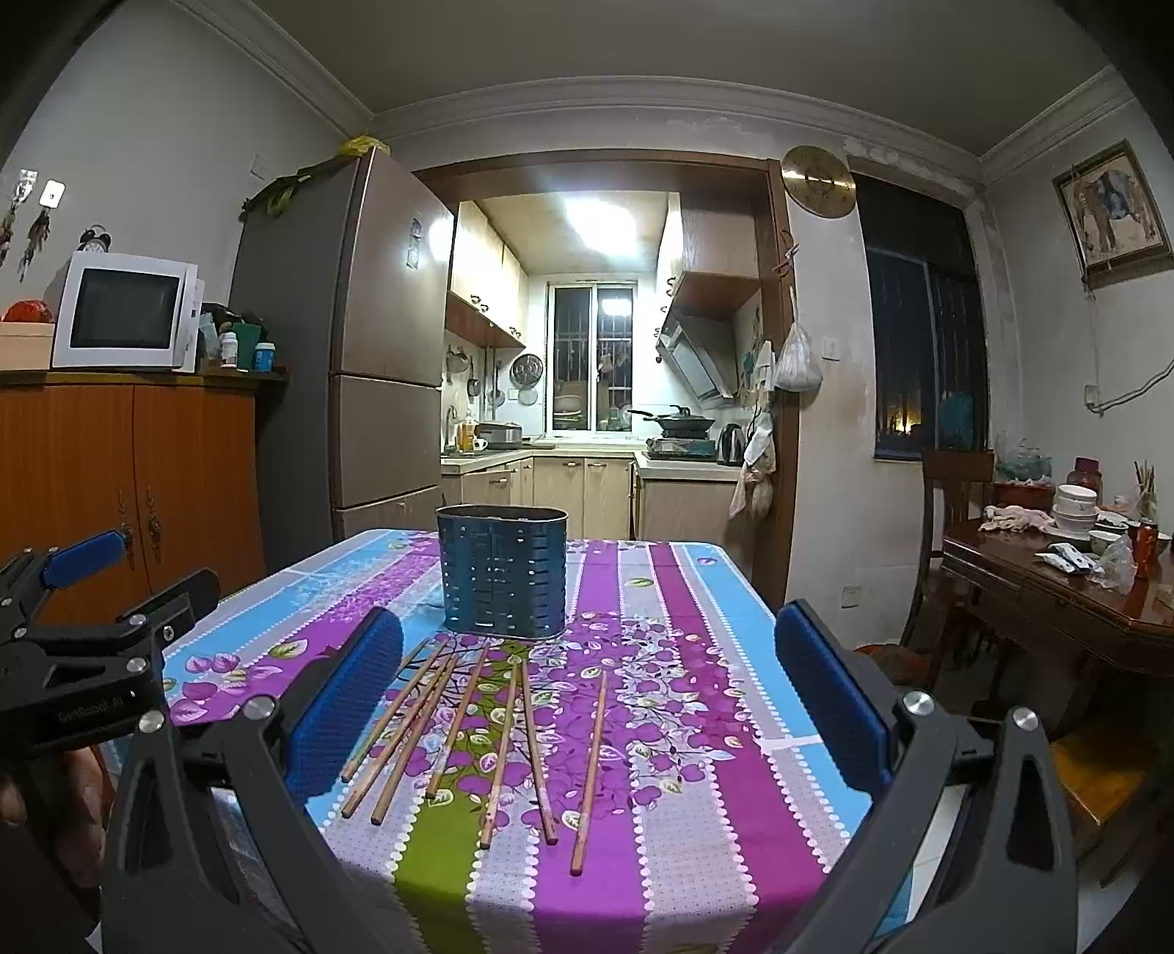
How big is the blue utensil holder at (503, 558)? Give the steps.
Physical size ≈ 15.6 cm
Edges: (499, 636), (501, 506)
Size in the image = √((501 − 499)² + (636 − 506)²) = 130 px
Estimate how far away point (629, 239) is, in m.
2.895
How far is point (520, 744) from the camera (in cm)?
30.6
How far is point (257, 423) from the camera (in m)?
1.065
